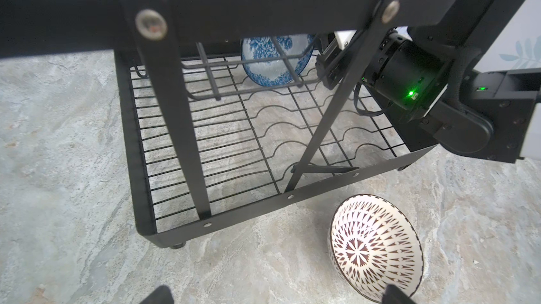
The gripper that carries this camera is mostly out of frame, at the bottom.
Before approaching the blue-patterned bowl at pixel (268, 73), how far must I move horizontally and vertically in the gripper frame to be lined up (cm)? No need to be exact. left: 1 centimetre, up: 6 centimetres
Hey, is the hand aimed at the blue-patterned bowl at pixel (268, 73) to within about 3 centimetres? no
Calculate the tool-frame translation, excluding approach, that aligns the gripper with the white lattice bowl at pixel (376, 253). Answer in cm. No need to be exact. right: 13 centimetres and down: 13 centimetres
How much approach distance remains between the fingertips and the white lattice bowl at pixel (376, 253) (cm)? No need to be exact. 15 centimetres
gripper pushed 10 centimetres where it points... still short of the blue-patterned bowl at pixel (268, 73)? yes
